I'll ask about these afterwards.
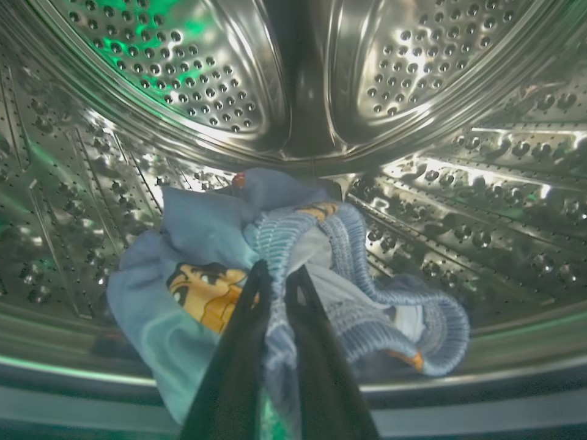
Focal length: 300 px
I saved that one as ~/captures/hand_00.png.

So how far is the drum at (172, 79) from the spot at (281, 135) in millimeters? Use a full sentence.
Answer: The direct distance between the drum at (172, 79) and the spot at (281, 135) works out to 131 mm.
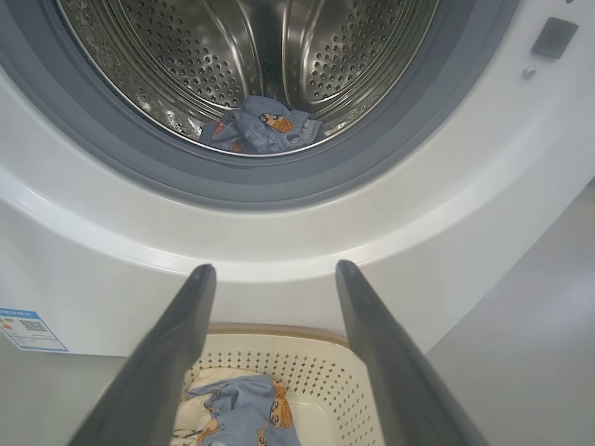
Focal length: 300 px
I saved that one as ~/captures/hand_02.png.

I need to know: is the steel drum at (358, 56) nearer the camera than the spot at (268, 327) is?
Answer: no
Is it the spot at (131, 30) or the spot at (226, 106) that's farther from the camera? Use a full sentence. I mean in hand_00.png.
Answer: Of the spot at (131, 30) and the spot at (226, 106), the more distant from the viewpoint is the spot at (226, 106).
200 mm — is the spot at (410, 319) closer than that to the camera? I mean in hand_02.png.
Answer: no
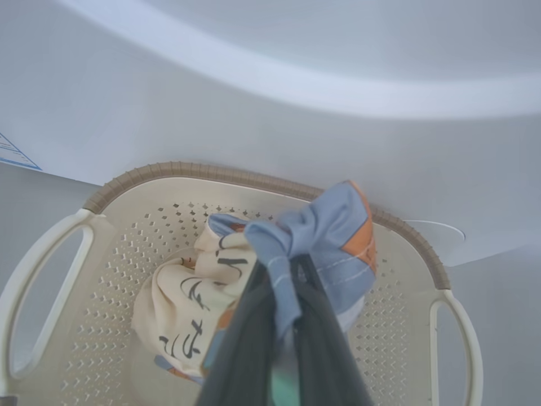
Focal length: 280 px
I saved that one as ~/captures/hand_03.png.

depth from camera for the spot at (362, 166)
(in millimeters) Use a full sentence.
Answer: The spot at (362, 166) appears at a camera distance of 217 mm.
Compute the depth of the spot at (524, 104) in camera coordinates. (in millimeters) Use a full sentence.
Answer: The estimated depth of the spot at (524, 104) from the camera is 141 mm.
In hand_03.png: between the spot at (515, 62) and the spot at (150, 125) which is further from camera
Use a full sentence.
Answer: Of the spot at (515, 62) and the spot at (150, 125), the one farther from the camera is the spot at (150, 125).
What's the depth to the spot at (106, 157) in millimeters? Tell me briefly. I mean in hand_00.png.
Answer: The spot at (106, 157) is at a depth of 291 mm.
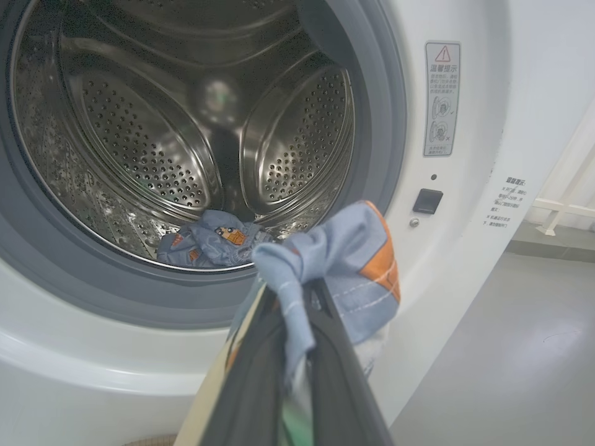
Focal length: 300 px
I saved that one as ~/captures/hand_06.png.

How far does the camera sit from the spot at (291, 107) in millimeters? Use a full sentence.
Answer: The spot at (291, 107) appears at a camera distance of 563 mm.
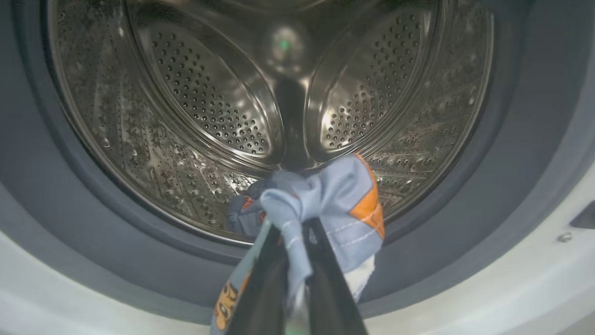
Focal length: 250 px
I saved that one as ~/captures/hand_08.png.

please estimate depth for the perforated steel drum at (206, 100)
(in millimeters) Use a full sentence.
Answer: Looking through the camera, the perforated steel drum at (206, 100) is about 478 mm away.
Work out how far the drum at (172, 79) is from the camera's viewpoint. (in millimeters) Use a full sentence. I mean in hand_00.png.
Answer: By my estimate, the drum at (172, 79) is 318 mm from the camera.
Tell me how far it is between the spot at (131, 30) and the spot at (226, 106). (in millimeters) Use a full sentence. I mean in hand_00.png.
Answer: Taking depth into account, the spot at (131, 30) and the spot at (226, 106) are 110 mm apart.
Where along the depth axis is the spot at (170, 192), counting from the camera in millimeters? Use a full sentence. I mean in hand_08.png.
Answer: In camera coordinates, the spot at (170, 192) has a depth of 384 mm.
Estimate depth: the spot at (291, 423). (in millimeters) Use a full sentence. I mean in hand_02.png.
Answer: The distance from the camera to the spot at (291, 423) is 375 mm.
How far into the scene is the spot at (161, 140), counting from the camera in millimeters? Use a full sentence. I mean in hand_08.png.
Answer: The z-distance from the camera to the spot at (161, 140) is 431 mm.
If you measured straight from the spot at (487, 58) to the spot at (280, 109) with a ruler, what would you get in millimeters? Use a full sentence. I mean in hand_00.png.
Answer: Measured in 3D, the distance from the spot at (487, 58) to the spot at (280, 109) is 211 mm.
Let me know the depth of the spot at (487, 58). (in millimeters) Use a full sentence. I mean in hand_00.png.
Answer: Relative to the camera, the spot at (487, 58) sits at a depth of 298 mm.
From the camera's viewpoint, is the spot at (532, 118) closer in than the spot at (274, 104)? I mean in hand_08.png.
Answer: yes
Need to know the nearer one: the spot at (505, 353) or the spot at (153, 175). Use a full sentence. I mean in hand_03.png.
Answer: Between the spot at (505, 353) and the spot at (153, 175), the one closer to the camera is the spot at (153, 175).
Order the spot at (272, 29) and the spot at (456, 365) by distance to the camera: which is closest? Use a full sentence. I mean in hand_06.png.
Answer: Of the spot at (272, 29) and the spot at (456, 365), the one in front from the camera's view is the spot at (272, 29).
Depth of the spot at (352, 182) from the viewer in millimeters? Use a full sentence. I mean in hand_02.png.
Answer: The estimated depth of the spot at (352, 182) from the camera is 266 mm.
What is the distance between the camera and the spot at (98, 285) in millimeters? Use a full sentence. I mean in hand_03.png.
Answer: The z-distance from the camera to the spot at (98, 285) is 244 mm.
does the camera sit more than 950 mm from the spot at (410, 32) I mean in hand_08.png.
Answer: no
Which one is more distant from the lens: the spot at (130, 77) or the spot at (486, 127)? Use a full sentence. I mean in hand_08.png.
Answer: Of the spot at (130, 77) and the spot at (486, 127), the one sitting further away is the spot at (130, 77).
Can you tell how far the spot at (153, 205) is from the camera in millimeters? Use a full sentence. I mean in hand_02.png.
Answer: The range from the camera to the spot at (153, 205) is 269 mm.
